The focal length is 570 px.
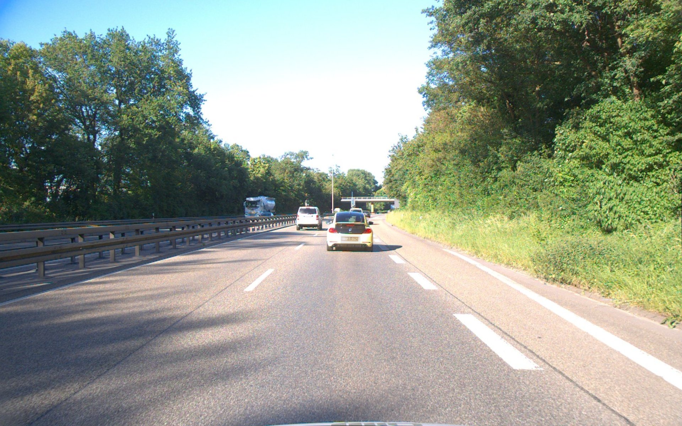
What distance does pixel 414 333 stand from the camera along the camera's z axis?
724cm

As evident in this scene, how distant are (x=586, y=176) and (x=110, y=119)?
170 ft

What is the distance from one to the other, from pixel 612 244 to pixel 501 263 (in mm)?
5088

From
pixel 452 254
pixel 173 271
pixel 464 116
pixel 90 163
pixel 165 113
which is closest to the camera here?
pixel 173 271

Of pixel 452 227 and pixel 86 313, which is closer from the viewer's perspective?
pixel 86 313

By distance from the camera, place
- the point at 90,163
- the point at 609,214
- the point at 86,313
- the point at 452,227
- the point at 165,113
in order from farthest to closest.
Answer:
the point at 165,113 > the point at 90,163 > the point at 452,227 > the point at 609,214 > the point at 86,313

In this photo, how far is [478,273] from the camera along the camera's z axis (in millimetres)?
14328

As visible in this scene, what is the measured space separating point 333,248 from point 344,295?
41.0 ft

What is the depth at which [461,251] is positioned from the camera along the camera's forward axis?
22.7 meters

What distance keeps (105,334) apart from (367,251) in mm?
14282

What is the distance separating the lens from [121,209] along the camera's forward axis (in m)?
58.6

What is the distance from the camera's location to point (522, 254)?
50.9 ft

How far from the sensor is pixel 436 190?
51276 millimetres

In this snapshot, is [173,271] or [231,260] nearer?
[173,271]

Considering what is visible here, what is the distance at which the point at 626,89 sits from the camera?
21.5m

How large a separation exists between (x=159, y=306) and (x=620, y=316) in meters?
7.08

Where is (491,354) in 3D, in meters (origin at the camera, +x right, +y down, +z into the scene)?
(1.60, 1.53, 6.34)

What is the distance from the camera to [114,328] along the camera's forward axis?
735 centimetres

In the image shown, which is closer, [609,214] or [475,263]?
[475,263]

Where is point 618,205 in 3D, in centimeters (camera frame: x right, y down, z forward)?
(871, -12, 1834)

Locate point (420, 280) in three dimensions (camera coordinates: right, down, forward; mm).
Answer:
(1644, 1506, 12713)

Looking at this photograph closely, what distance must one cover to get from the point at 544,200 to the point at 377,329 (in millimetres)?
18561

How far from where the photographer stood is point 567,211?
2226 cm
